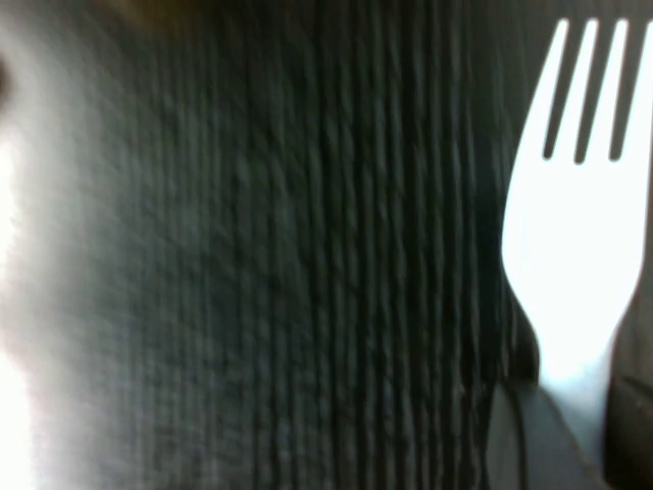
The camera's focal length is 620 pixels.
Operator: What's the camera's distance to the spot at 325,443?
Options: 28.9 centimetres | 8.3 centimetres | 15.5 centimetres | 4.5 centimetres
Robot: 15.5 centimetres
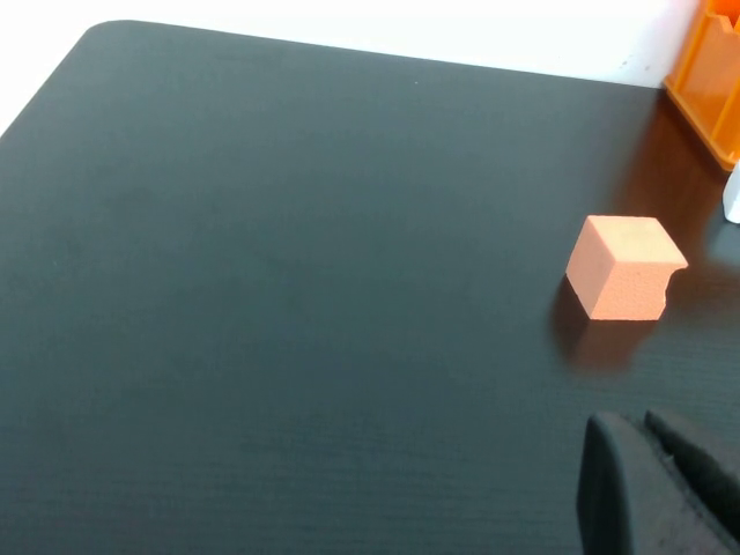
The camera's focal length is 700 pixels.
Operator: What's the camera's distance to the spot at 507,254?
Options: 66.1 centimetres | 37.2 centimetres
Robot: 37.2 centimetres
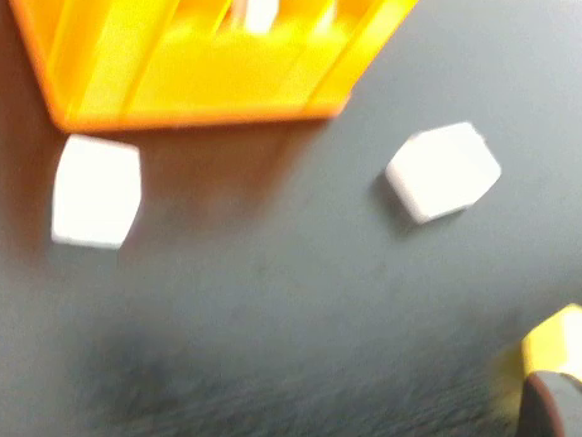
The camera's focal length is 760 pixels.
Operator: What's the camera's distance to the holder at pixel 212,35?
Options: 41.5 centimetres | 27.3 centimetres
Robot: 41.5 centimetres
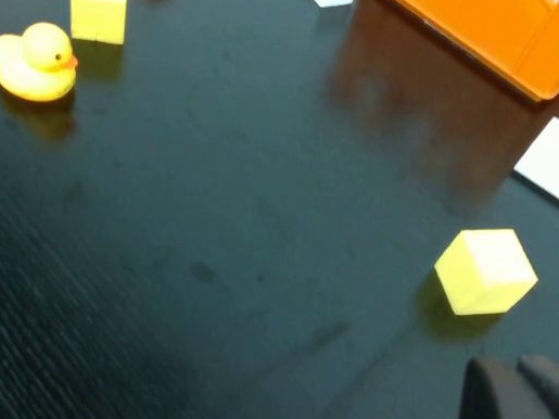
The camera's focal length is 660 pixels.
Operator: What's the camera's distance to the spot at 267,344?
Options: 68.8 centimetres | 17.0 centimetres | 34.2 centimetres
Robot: 34.2 centimetres
